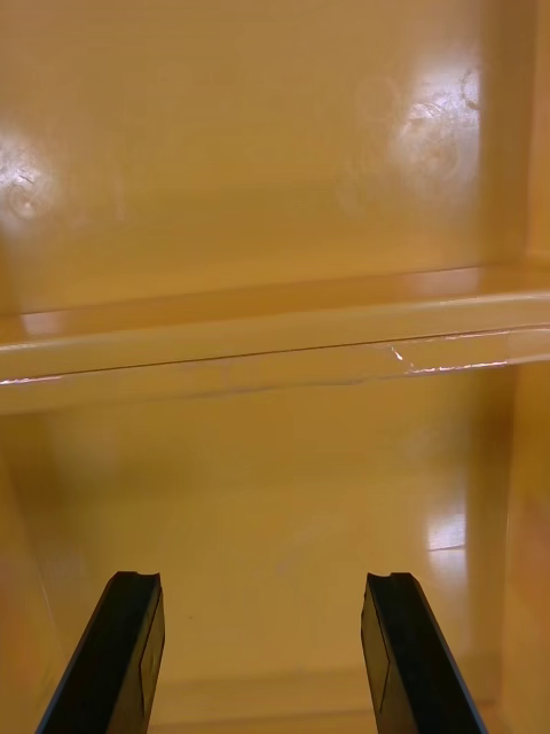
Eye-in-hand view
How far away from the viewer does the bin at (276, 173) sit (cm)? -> 22.5 centimetres
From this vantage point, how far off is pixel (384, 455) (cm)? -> 26.7 centimetres
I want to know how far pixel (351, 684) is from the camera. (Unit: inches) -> 12.4 inches
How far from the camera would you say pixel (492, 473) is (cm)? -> 27.1 centimetres
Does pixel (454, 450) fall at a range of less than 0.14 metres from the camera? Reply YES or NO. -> NO
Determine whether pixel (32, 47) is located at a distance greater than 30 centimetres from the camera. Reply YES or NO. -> NO
